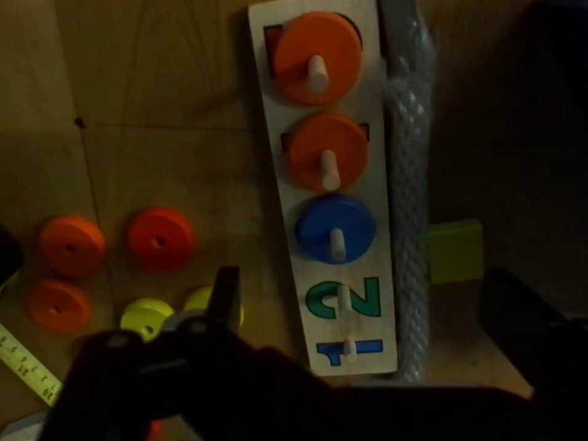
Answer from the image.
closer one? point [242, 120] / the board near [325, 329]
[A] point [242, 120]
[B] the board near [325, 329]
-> A
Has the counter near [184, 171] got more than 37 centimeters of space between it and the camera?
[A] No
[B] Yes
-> A
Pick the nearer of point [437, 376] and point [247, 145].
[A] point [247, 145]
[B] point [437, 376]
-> A
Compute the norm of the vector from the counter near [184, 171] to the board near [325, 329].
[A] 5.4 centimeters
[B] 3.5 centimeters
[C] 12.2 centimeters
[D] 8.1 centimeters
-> C
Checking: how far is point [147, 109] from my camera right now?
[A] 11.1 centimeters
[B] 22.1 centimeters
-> B
